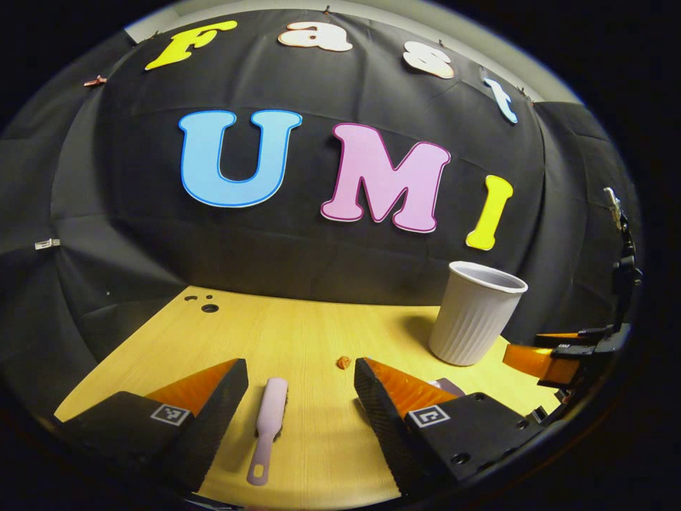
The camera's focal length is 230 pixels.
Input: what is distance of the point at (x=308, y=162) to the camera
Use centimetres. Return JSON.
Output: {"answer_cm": 46.1}
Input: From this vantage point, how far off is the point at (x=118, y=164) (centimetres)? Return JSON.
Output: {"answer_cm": 34.2}
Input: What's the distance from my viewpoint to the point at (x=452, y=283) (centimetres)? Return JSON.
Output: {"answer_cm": 46.4}
